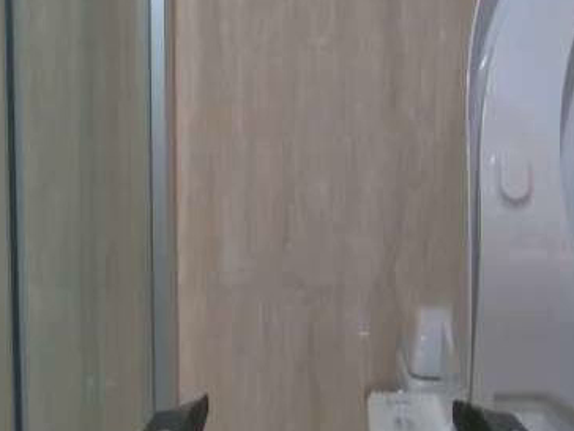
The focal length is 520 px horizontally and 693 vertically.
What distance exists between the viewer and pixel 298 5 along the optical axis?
820mm

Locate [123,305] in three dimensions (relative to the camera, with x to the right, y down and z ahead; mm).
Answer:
(-232, 96, 729)

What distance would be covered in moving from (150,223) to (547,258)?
0.538m

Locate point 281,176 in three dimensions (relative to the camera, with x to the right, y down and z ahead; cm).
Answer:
(-1.0, -4.5, 80.0)

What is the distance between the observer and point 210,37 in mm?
824

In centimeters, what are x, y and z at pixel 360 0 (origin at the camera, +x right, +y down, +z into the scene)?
(11.4, -25.2, 81.5)

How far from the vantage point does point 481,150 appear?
0.487 meters

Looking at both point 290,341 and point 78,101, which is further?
point 290,341

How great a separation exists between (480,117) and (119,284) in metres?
0.496

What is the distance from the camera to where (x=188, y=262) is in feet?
2.619

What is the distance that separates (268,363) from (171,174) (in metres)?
0.262

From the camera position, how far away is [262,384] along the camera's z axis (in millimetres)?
772

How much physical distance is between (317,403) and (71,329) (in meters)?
0.358

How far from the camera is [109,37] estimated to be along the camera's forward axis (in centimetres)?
67.1

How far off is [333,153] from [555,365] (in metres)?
0.433

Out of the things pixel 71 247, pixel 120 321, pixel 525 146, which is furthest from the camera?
pixel 120 321

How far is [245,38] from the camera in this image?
2.694 feet

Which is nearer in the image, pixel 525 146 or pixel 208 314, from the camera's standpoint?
pixel 525 146

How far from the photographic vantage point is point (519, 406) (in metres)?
0.443

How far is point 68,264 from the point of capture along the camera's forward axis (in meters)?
0.573

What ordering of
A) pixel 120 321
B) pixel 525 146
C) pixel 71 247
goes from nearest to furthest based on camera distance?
1. pixel 525 146
2. pixel 71 247
3. pixel 120 321

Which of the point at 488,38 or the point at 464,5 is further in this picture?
the point at 464,5

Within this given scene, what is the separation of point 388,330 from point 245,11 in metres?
0.436
